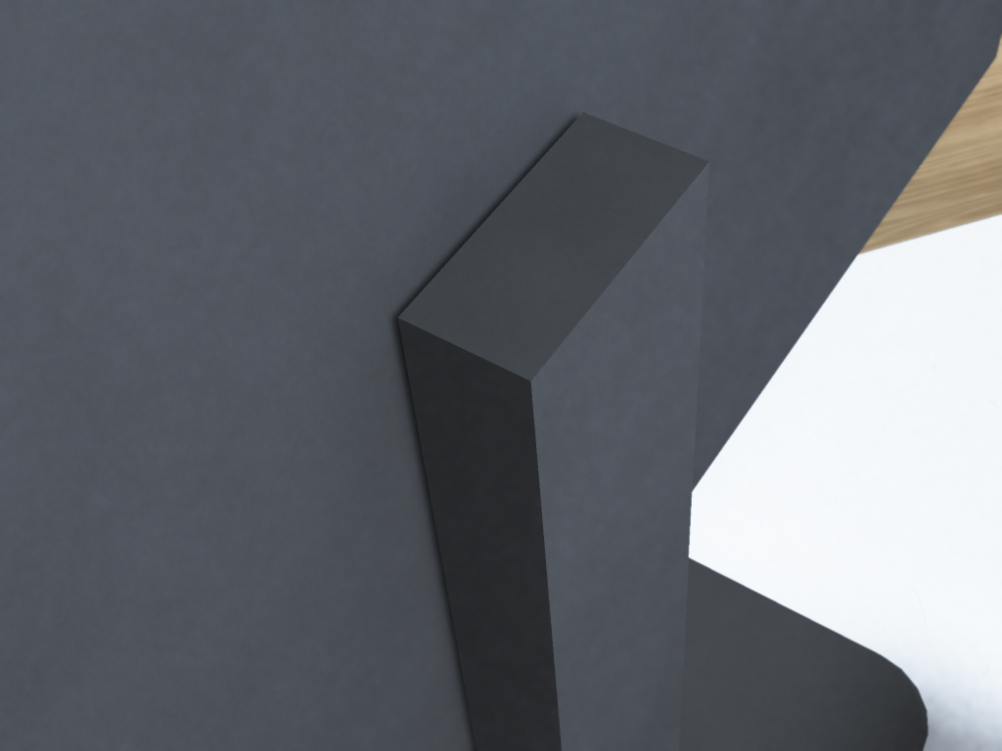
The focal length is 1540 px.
Q1. Which of these two is further from the camera: the spot at pixel (x=426, y=390), the spot at pixel (x=753, y=361)? Reply in plain English.
A1. The spot at pixel (x=753, y=361) is further.

Q2. For this image, determine the depth of the spot at pixel (x=775, y=38). Reply in plain English.
A2. Its depth is about 342 mm.

Q3. How far does the spot at pixel (x=775, y=38) sit from the spot at pixel (x=856, y=290)? Reply in plain English.
A3. My estimate is 281 mm.

Q4. How far apart are the spot at pixel (x=753, y=361) and the spot at pixel (x=432, y=679) in real space, point to point? Reply in plain English.
A4. About 157 mm, straight-line.

Q5. What's the camera's distance to the spot at pixel (x=146, y=50)? Reply in plain English.
A5. The camera is 170 mm from the spot at pixel (x=146, y=50).

Q6. What's nearer the camera in this picture, the spot at pixel (x=856, y=290) or the spot at pixel (x=432, y=679)? Reply in plain English.
A6. The spot at pixel (x=432, y=679) is in front.

Q7. Need depth of the spot at pixel (x=984, y=198) from the camera. Reply in plain English.
A7. I'd say 1608 mm.

